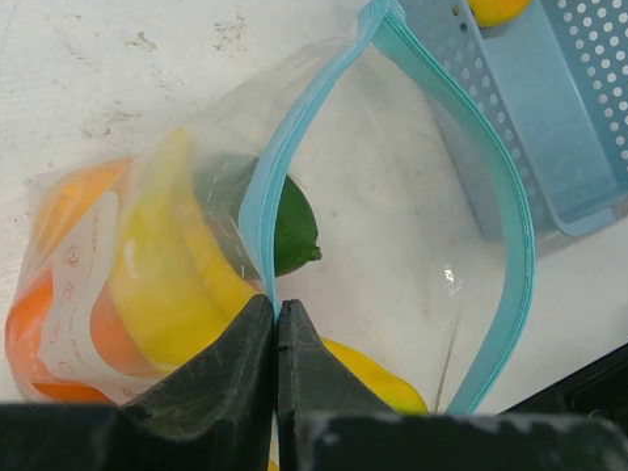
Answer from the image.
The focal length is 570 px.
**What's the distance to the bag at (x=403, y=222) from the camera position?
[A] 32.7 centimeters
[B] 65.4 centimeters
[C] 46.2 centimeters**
C

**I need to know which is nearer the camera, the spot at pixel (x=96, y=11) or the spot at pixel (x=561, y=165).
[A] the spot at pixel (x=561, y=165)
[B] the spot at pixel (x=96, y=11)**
B

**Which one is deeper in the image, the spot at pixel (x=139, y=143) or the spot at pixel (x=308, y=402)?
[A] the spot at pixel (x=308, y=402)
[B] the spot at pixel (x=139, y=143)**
B

